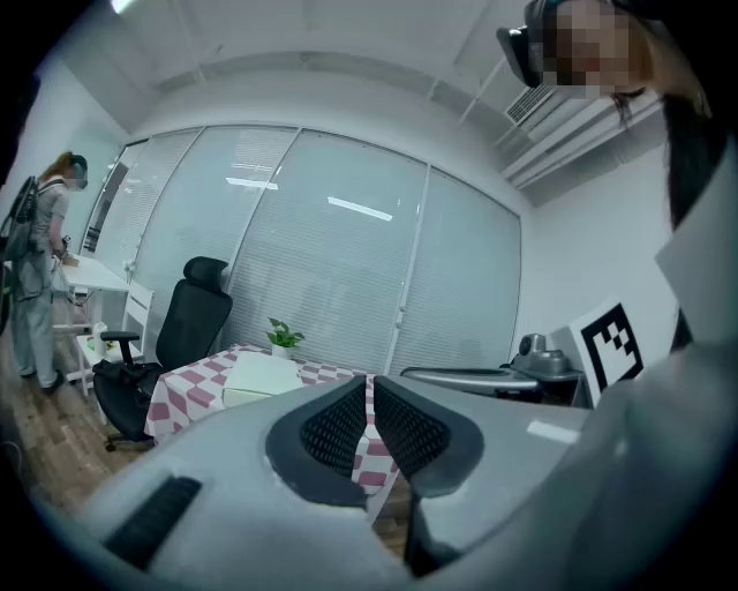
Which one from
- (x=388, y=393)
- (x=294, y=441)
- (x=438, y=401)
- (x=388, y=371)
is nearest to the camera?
(x=294, y=441)

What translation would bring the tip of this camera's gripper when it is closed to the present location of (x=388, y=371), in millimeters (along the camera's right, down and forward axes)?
(104, 434, 919)

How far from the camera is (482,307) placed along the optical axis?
121.2 centimetres

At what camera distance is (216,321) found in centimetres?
72.5

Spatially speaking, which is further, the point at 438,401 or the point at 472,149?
the point at 472,149

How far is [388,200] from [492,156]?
162.3 cm

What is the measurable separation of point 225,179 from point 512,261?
2.486 meters

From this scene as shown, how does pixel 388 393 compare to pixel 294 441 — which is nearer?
pixel 294 441

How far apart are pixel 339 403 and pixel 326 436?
0.016 metres

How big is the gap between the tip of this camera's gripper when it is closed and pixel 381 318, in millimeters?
970

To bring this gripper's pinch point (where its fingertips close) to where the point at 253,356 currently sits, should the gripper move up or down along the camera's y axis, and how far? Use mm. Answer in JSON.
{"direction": "down", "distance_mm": 206}

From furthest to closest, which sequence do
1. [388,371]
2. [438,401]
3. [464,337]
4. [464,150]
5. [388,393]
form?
[464,150] → [464,337] → [388,371] → [388,393] → [438,401]

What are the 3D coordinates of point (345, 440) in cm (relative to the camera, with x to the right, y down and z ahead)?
(-1.3, 7.6, 7.4)

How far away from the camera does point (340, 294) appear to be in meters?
1.042

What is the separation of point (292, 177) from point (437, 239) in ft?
3.738

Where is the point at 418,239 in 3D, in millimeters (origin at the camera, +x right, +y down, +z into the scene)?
(332, -373, 1155)

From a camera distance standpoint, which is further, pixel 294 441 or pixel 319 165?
pixel 319 165

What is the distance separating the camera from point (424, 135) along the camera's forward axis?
51.50 inches

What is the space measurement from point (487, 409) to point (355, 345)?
3.361 ft

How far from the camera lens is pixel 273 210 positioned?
1006 millimetres

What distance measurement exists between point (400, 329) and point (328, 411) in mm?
1053

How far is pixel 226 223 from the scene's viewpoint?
93.0 cm

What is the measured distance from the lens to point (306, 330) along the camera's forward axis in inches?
38.97

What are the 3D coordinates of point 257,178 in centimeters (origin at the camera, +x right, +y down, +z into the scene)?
(-80.7, -82.6, 98.8)

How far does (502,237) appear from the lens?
4.354 feet

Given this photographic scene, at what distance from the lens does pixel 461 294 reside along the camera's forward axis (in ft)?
3.886

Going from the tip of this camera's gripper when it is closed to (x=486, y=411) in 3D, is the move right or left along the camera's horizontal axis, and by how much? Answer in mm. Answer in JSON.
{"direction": "right", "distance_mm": 38}
